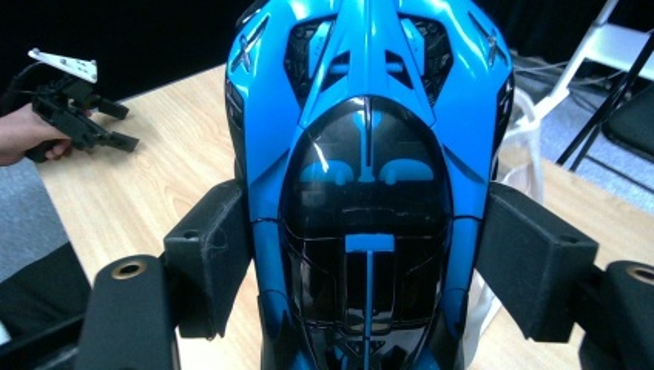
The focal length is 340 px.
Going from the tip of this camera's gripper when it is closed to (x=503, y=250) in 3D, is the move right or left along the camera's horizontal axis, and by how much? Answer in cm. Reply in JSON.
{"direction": "right", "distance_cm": 3.4}

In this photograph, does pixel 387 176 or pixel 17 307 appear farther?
pixel 17 307

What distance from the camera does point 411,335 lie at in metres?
0.09

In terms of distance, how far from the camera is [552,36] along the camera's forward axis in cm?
185.3

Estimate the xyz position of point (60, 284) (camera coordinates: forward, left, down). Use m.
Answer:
(0.415, 0.331, 0.123)

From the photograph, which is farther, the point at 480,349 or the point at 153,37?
the point at 153,37

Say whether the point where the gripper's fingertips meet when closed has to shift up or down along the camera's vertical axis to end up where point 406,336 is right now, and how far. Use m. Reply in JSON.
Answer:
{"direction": "down", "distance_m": 0.032}

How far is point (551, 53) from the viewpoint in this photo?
1.91m

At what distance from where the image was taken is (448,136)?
0.259 feet

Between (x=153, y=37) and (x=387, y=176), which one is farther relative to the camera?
(x=153, y=37)

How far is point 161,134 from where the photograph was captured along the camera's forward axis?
0.55 m

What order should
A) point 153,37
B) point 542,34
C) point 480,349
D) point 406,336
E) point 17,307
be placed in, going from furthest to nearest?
point 542,34
point 153,37
point 17,307
point 480,349
point 406,336

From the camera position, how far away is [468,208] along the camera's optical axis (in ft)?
0.27

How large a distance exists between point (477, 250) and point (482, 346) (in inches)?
12.18

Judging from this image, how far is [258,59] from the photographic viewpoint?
0.08 m

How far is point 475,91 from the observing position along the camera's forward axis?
0.252 ft

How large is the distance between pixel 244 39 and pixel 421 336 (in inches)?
3.47

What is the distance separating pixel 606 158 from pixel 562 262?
1793 millimetres

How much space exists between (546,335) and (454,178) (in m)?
0.04

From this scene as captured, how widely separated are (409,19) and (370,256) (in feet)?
0.18

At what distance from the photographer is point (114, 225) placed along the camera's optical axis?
1.396 feet

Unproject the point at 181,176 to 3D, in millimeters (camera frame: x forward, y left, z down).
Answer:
(487, 211, -14)

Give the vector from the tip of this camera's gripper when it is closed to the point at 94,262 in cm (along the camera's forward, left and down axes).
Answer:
(27.8, 28.1, 8.2)

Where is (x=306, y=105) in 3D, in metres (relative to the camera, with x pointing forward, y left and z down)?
(0.079, 0.005, -0.019)

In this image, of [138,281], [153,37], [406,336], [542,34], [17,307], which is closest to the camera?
[138,281]

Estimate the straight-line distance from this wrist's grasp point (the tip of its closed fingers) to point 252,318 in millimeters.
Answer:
286
